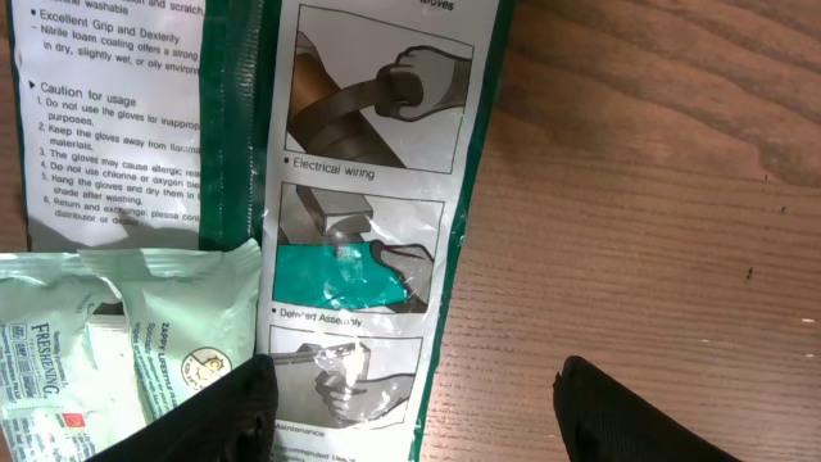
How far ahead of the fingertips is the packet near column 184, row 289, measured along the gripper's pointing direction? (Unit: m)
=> 0.025
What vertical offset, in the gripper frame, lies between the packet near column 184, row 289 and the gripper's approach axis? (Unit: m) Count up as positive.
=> +0.007
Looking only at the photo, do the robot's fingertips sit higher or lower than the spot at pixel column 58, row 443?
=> higher
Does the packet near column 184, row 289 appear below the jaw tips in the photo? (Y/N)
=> N
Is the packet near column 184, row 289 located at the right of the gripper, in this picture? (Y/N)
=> N
